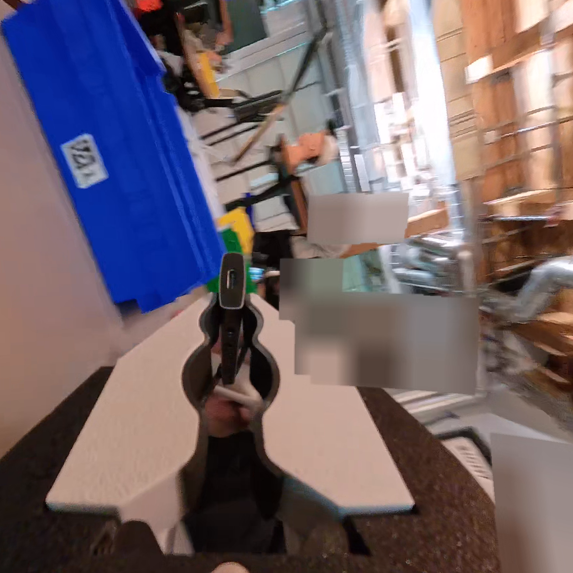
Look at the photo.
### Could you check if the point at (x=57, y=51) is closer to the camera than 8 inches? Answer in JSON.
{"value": false}

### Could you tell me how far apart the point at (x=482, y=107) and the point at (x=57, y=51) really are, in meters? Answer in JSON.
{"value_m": 4.594}

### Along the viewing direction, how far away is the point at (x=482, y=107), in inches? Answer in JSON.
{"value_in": 165.0}

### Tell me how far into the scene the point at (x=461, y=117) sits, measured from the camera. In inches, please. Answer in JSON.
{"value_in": 144.8}

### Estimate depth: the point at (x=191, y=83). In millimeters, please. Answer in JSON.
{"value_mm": 4706}

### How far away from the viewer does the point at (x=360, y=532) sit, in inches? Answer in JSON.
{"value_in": 2.3}

